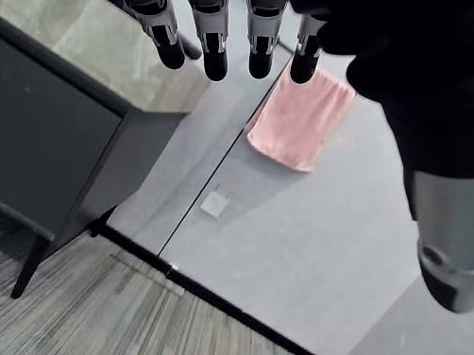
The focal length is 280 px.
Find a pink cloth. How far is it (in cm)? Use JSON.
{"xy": [298, 117], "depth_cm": 95.9}
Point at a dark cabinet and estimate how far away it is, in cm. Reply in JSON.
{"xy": [39, 139], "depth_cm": 55.0}
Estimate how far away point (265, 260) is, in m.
1.067
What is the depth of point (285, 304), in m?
1.085
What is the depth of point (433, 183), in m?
0.075
